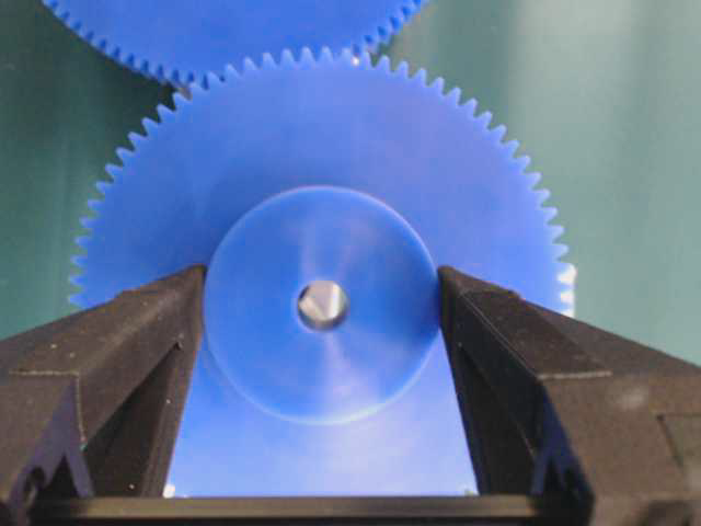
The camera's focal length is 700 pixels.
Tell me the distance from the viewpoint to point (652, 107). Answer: The camera is 27.1 centimeters from point (652, 107).
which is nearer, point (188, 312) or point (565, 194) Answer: Point (188, 312) is closer.
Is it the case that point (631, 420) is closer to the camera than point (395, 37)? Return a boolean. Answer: true
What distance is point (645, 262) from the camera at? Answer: Somewhere near 27.2 centimeters.
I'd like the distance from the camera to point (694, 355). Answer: I'd say 27.3 centimeters.
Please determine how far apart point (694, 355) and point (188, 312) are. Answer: approx 21.1 centimeters
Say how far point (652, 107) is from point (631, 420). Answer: Roughly 21.7 centimeters in a straight line.
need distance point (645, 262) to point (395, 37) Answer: Straight line: 13.1 centimeters.
